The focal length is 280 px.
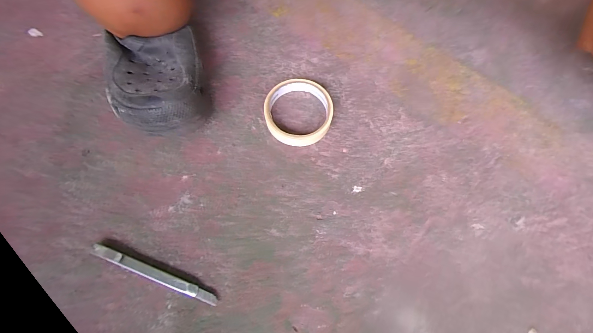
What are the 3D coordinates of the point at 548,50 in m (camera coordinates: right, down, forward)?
(0.379, -0.174, 0.421)

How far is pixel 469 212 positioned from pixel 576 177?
153mm

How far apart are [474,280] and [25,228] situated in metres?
0.520

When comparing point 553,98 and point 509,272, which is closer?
point 509,272

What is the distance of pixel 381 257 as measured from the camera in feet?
1.033

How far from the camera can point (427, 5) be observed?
447 millimetres

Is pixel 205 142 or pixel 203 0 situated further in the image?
pixel 203 0

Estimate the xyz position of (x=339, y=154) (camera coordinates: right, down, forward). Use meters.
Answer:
(0.054, -0.015, 0.356)

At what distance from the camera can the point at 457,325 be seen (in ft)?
0.971

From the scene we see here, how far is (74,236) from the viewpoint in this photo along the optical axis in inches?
12.72

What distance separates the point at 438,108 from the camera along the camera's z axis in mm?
381

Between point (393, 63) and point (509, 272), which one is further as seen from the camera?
point (393, 63)

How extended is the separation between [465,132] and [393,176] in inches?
4.78

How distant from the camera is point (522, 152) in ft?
1.188

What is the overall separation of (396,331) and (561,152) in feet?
1.030

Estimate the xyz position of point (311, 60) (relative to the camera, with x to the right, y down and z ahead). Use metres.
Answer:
(0.022, -0.155, 0.409)

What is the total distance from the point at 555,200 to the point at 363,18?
358mm

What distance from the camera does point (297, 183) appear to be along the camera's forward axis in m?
0.342

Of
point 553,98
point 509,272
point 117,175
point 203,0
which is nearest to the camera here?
point 509,272

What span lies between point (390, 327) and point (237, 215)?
0.204m

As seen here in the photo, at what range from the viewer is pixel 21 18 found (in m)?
0.431

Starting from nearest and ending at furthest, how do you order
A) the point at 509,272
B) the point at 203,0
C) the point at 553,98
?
the point at 509,272 → the point at 553,98 → the point at 203,0

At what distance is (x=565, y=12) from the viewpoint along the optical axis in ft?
1.477
